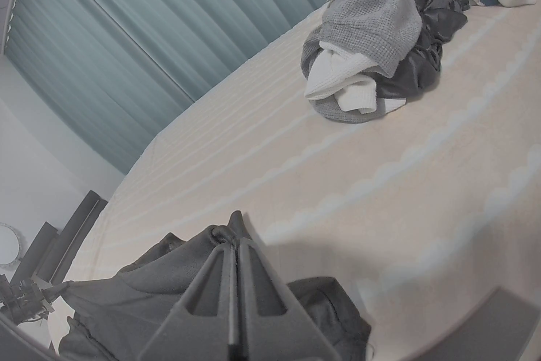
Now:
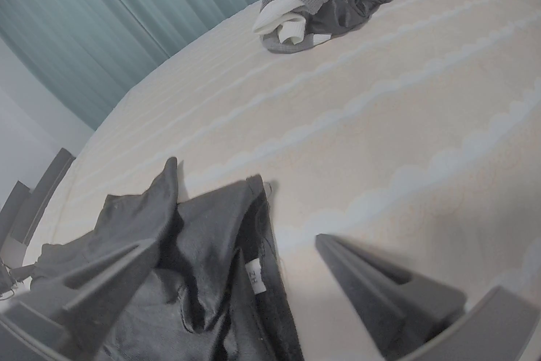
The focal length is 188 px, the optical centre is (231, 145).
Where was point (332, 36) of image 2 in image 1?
[406, 101]
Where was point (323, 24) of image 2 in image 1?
[396, 86]
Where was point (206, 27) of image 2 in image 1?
[228, 69]
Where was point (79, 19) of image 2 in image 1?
[102, 67]
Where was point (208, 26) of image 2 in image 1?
[230, 67]
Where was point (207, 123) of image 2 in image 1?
[262, 228]
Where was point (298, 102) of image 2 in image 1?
[391, 219]
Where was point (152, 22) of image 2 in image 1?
[174, 67]
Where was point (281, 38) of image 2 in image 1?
[344, 106]
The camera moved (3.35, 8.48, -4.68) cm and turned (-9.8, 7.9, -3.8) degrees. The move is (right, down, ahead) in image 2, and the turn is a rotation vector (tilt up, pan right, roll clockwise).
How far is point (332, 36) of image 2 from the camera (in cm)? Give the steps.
In image 1: (406, 101)
Lens distortion: too large to triangulate
Estimated depth ≈ 22.3 cm
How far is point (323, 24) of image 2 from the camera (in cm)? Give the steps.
In image 1: (396, 86)
Lens distortion: too large to triangulate
Estimated depth ≈ 21.0 cm
